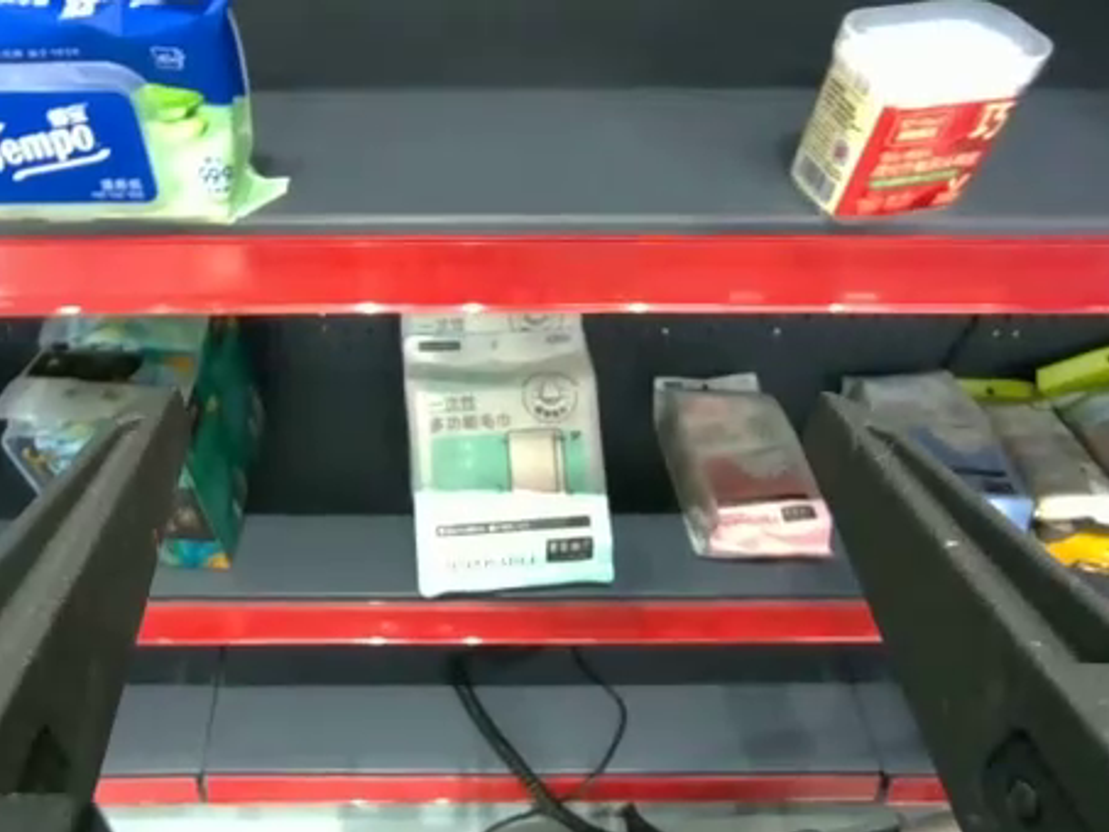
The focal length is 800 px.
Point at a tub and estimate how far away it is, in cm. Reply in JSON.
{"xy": [914, 104], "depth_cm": 35.1}
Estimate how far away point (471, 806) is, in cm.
108.4
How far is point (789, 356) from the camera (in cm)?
84.9
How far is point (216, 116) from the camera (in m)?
0.356
